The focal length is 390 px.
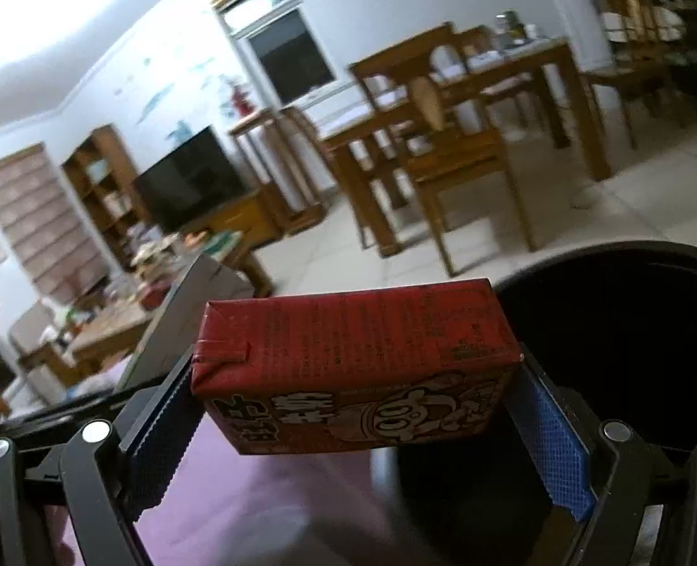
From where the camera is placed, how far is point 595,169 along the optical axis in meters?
1.712

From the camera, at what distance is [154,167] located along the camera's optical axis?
354.0 cm

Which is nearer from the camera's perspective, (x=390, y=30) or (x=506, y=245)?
(x=506, y=245)

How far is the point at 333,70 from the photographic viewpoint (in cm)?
322.3

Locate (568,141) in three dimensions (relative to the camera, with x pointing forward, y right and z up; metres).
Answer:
(2.276, 1.527, 0.950)

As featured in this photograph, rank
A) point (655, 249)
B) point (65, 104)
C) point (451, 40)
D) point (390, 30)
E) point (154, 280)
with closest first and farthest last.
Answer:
point (655, 249) < point (451, 40) < point (154, 280) < point (390, 30) < point (65, 104)

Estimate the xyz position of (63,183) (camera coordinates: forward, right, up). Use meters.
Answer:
(3.710, -3.449, 1.114)

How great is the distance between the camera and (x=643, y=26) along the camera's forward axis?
4.981ft

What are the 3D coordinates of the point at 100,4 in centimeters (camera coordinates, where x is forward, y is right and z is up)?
(247.6, -241.2, 259.6)

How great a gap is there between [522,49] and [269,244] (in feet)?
8.808

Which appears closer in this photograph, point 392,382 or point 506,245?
point 392,382

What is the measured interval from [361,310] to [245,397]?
0.038m

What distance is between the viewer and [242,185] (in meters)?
3.462

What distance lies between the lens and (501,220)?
191.4cm

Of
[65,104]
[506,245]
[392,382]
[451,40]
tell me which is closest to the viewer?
[392,382]

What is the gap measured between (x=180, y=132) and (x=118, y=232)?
4.755ft

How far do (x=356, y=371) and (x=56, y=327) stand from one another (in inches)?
149.24

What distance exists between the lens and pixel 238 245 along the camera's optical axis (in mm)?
2332

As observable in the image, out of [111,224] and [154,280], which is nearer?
[154,280]

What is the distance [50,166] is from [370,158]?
3930 millimetres

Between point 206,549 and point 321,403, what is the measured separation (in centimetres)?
21.1

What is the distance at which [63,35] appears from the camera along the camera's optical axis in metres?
2.491

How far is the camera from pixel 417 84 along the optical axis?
4.269 ft
